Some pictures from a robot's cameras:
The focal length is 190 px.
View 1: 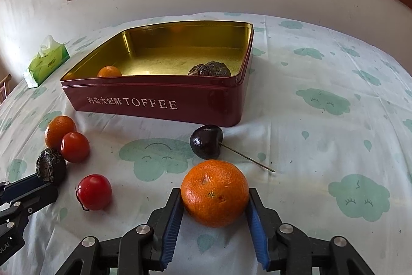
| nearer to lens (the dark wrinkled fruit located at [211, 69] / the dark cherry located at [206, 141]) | the dark cherry |
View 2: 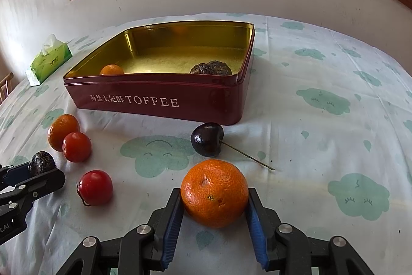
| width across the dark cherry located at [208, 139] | 25mm |
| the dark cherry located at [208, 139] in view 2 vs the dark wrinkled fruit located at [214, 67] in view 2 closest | the dark cherry |
